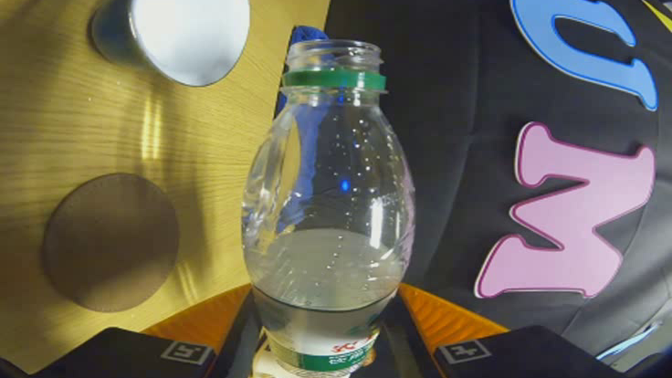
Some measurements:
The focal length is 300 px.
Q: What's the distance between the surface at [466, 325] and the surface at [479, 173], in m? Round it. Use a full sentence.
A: In the real scene, the surface at [466, 325] and the surface at [479, 173] are separated by 0.53 meters, point to point.
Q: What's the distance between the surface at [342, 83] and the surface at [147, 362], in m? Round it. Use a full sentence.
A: In the real scene, the surface at [342, 83] and the surface at [147, 362] are separated by 0.11 meters, point to point.
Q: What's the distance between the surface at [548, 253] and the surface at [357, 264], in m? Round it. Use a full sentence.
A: In the real scene, the surface at [548, 253] and the surface at [357, 264] are separated by 0.59 meters, point to point.
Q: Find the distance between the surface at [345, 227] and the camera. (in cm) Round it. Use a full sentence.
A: From the lens, the surface at [345, 227] is about 9 centimeters away.
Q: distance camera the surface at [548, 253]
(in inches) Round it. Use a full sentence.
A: The surface at [548, 253] lies at roughly 19 inches from the camera.
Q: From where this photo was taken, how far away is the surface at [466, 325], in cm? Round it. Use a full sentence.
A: From the viewpoint of this photo, the surface at [466, 325] is 10 centimeters away.
